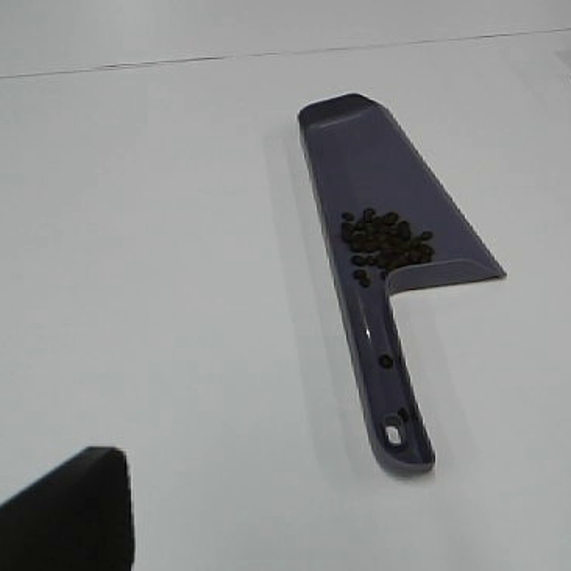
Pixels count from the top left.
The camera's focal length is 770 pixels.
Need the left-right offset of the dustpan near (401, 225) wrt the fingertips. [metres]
Right 0.011 metres.

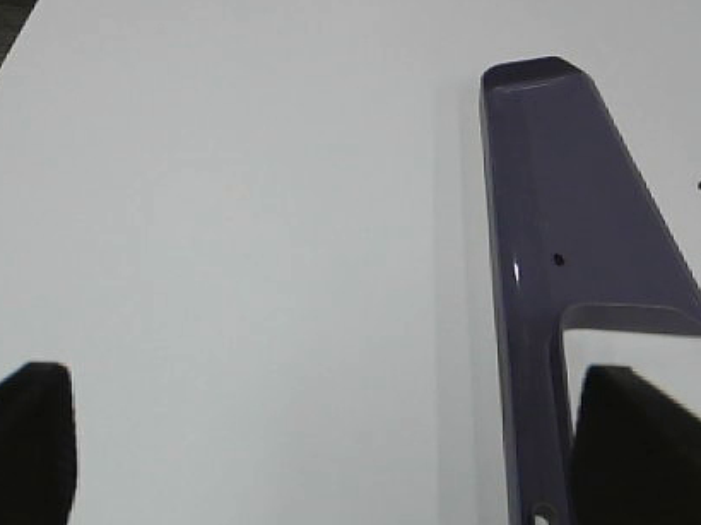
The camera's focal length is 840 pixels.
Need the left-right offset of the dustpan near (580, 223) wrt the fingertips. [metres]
Right 0.149 metres.

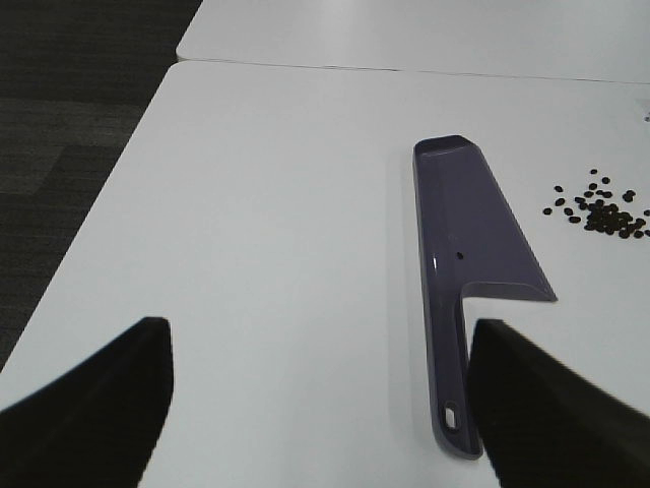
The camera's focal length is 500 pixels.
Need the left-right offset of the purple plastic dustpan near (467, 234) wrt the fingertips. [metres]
Right 0.144 metres.

